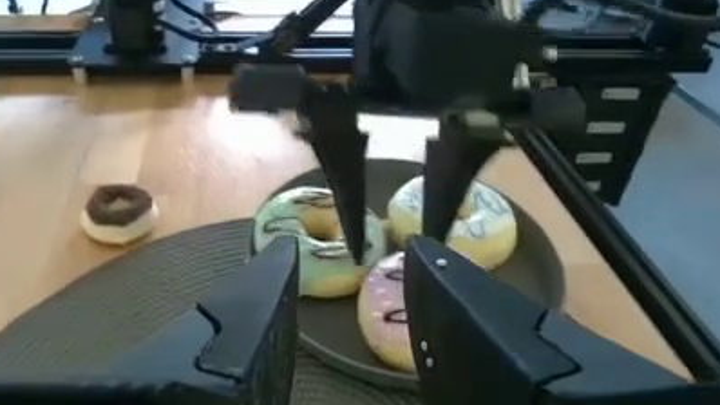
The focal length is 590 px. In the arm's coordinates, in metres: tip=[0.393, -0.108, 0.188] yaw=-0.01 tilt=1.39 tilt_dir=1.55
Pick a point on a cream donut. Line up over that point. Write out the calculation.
Cream donut: at (491, 230)
Where the gripper would land: below the picture
Offset right in the picture ~ 0.120 m
Offset up in the picture ~ 0.218 m
Picture right, in the arm's axes = (cos(yaw), sin(yaw)) = (cos(-0.01), sin(-0.01)) = (1.000, -0.010)
Picture up, in the arm's axes = (-sin(yaw), cos(yaw)) = (0.010, 1.000)
Move = offset right * picture right + offset up * picture up = 0.120 * (1.000, -0.010) + 0.218 * (0.010, 1.000) = (0.122, 0.217) m
New position = tip + move = (0.393, -0.108) + (0.122, 0.217) = (0.515, 0.109) m
Length of the move = sqrt(0.122**2 + 0.217**2) = 0.249 m
Lined up to begin with (within 0.02 m)? 0.249 >= 0.02, so no
